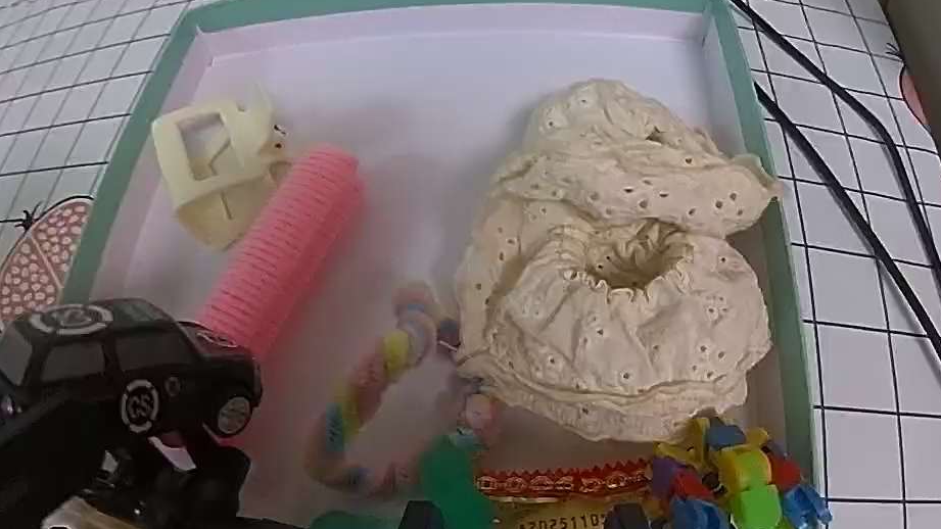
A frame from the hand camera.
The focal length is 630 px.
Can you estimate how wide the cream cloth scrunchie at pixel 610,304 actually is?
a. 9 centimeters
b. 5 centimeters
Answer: a. 9 centimeters
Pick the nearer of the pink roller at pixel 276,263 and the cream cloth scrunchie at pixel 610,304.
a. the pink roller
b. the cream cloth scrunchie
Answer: b. the cream cloth scrunchie
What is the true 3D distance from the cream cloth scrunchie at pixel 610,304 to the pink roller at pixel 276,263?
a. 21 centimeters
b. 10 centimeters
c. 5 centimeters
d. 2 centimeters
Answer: b. 10 centimeters
